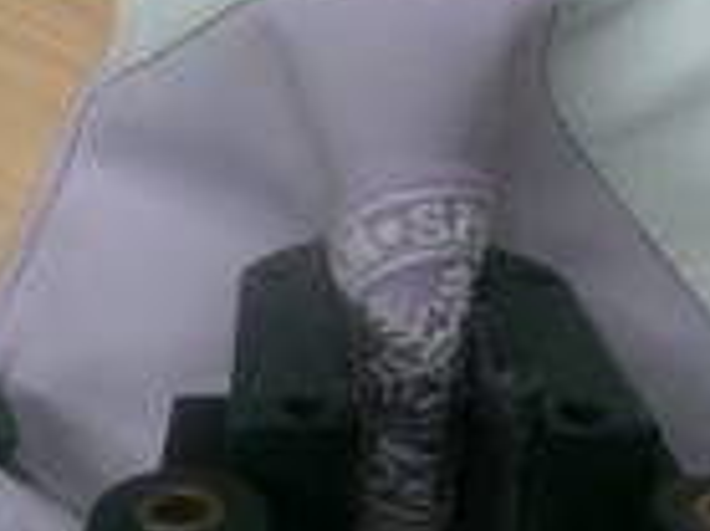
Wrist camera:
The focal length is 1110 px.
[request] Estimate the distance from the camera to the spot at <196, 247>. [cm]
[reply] 11.5 centimeters
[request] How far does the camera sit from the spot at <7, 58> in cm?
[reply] 33.4 centimeters
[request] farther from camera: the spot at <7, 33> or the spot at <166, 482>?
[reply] the spot at <7, 33>
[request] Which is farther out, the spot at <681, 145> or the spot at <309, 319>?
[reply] the spot at <681, 145>
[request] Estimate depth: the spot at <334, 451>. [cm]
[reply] 7.5 centimeters
